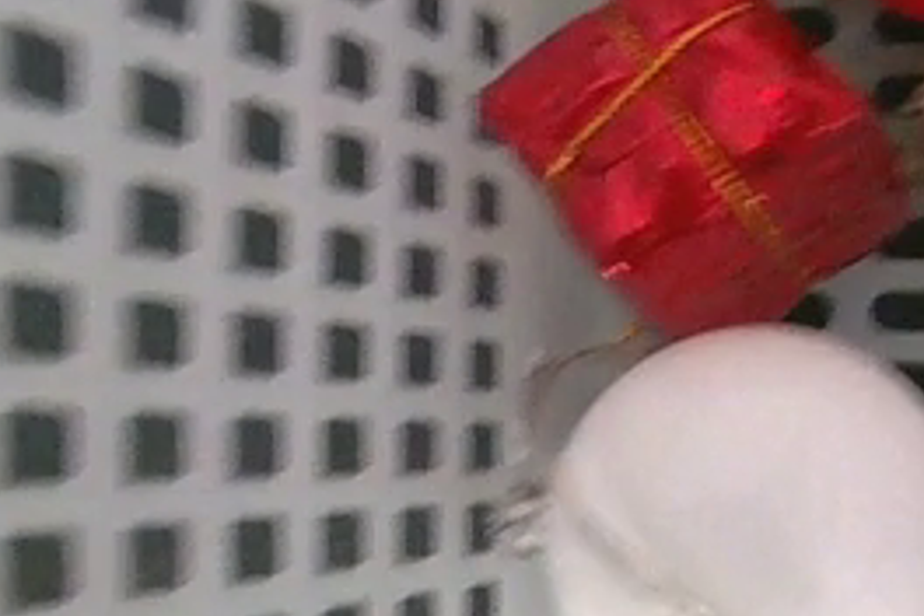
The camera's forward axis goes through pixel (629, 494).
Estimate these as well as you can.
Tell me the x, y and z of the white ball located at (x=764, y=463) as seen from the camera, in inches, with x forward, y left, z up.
[6.0, -0.6, 0.1]
